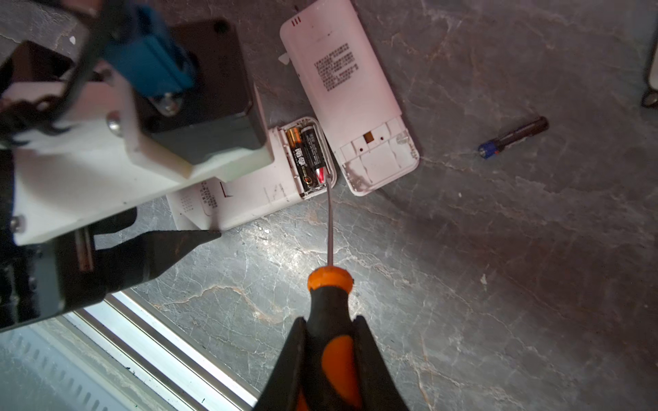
Q1. Given the battery at column 313, row 156 and the orange-and-black screwdriver at column 330, row 295, return the one farther from the camera. Tell me briefly.
A1. The battery, I'd say.

Q2. Given pixel column 97, row 387 and pixel column 480, row 291, return the one farther from the camera. Tell me briefly.
A2. Pixel column 97, row 387, I'd say.

Q3. Given pixel column 262, row 316 and pixel column 391, row 128, return the one farther from the camera. Tell me briefly.
A3. Pixel column 262, row 316, I'd say.

Q4. How far is the battery at column 313, row 156 away from the orange-and-black screwdriver at column 330, row 295? Tell me briefly.
A4. About 0.104 m apart.

Q5. Estimate the distance from the camera to pixel column 585, row 20. Answer in a sentence.
A5. The camera is 0.153 m from pixel column 585, row 20.

Q6. For this image, determine the depth of pixel column 407, row 219. Answer in a sentence.
A6. It's 0.177 m away.

